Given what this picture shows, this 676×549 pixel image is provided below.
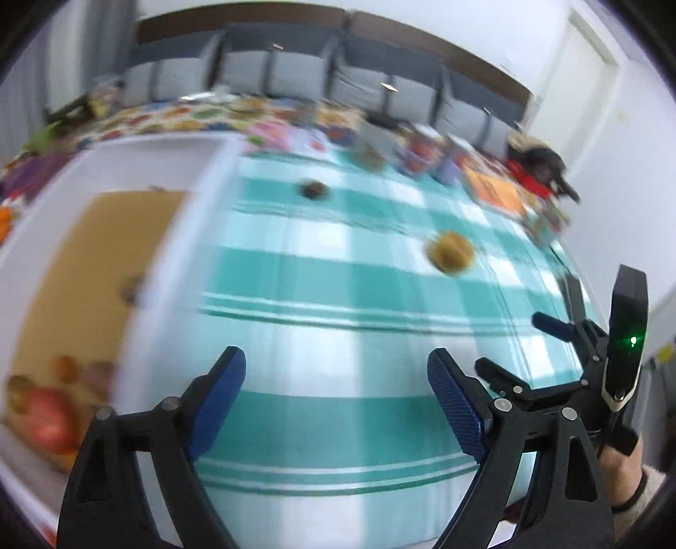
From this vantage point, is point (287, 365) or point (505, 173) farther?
point (505, 173)

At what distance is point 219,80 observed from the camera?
90.6 centimetres

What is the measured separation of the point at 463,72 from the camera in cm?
101.0

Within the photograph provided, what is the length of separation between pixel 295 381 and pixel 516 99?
1.98 meters

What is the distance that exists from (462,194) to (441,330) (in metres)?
0.43

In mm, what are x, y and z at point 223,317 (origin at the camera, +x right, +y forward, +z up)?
(-120, 261, -41)

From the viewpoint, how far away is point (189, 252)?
0.19m

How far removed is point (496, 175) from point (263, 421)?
138.0cm

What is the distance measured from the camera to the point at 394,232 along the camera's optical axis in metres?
0.41

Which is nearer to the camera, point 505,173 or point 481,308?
point 481,308

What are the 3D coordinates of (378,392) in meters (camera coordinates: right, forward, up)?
(0.045, 0.246, -0.115)

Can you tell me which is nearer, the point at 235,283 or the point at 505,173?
the point at 235,283

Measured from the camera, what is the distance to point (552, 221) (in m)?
0.47

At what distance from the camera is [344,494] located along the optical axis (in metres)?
0.18

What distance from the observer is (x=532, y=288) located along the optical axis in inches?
16.37

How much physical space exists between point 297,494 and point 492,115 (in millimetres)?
1712

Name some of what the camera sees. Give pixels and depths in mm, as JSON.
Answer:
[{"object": "checked tablecloth", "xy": [338, 270], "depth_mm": 335}]

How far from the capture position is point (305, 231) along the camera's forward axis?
14.47 inches
